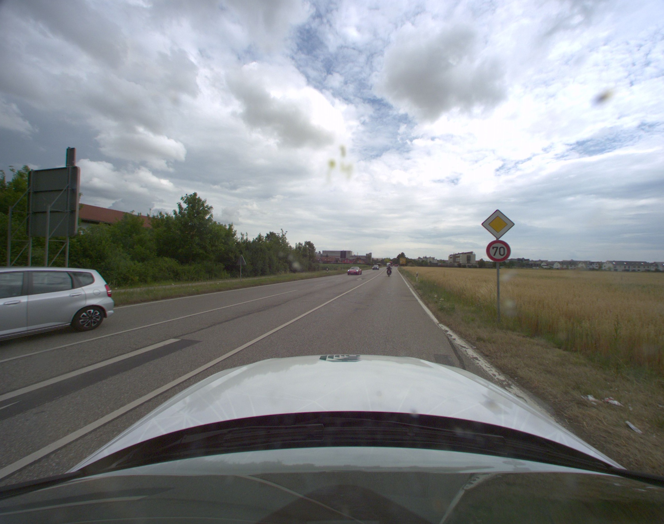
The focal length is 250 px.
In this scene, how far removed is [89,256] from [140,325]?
43.2 ft

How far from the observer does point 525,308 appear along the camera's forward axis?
667cm

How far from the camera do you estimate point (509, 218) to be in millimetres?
6673

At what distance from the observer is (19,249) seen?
11.6 m

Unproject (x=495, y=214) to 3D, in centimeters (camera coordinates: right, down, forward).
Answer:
(431, -123, 676)

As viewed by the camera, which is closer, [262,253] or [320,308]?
[320,308]

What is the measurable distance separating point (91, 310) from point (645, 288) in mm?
18047

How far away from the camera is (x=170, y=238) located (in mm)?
22816

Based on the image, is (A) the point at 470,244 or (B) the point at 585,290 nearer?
(A) the point at 470,244

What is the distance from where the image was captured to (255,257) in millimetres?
31117

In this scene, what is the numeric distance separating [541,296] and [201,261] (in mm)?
26460

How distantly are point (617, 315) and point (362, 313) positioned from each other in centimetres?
574

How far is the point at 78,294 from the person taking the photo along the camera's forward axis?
5553mm

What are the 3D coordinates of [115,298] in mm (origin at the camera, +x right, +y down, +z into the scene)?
(-5598, 956, 6281)

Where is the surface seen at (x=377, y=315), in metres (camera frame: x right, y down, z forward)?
(1.23, 1.64, 7.56)

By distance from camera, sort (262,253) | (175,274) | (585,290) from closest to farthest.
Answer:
1. (585,290)
2. (175,274)
3. (262,253)

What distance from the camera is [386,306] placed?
9.03 meters

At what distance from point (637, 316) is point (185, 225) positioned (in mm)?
26981

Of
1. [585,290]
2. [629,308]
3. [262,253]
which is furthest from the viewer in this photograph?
[262,253]

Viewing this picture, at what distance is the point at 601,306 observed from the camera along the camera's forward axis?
609 centimetres

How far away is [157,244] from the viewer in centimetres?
2366

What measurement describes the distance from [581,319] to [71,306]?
438 inches

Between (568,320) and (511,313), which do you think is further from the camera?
(511,313)
